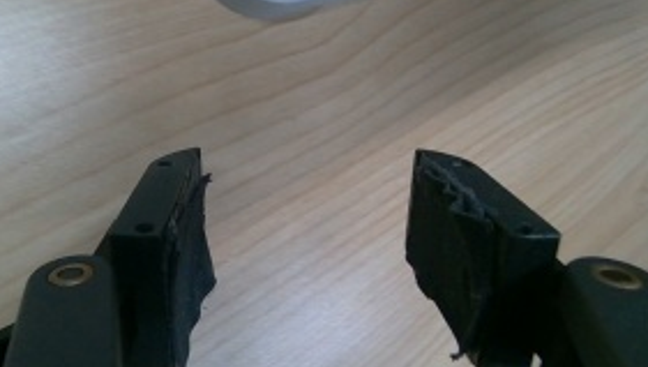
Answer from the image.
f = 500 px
[request] please estimate depth for the point at (543, 252)
[reply] Approx. 8cm.
[request] Estimate the distance from the camera to the point at (457, 171).
[reply] Approx. 10cm.
[request] which one is more distant the point at (340, 151) or the point at (224, 273)
[reply] The point at (340, 151).
[request] How far does the point at (91, 199) lie from the point of view of this shot?
[reply] Approx. 12cm.
[request] What's the distance to the point at (264, 280) from the camera position?
[reply] Approx. 14cm.
[request] Compute the depth of the point at (356, 165) in camera coordinates.
[reply] Approx. 16cm.
